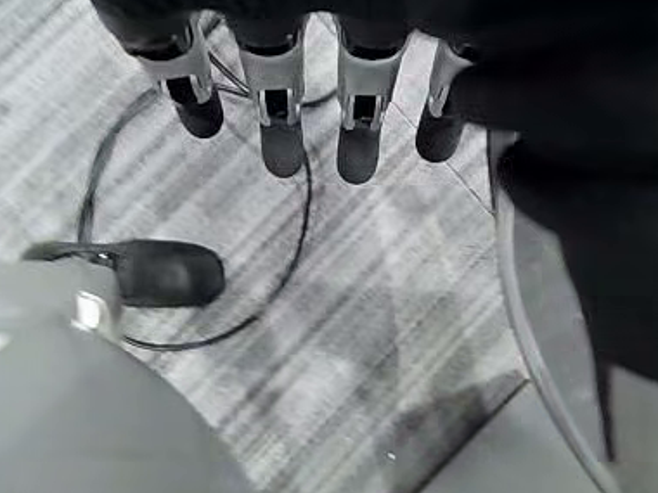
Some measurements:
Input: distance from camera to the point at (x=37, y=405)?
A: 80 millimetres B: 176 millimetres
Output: B
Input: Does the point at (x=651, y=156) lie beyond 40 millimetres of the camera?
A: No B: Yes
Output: B
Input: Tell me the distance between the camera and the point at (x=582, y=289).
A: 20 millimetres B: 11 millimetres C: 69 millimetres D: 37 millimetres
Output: C
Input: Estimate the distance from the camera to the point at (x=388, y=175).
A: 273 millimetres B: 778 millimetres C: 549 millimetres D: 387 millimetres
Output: C
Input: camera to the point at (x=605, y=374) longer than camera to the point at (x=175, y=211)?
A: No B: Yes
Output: A
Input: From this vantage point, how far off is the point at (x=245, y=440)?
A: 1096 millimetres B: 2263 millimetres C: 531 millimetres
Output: C
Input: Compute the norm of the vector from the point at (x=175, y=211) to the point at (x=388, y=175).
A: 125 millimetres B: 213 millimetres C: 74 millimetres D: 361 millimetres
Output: B
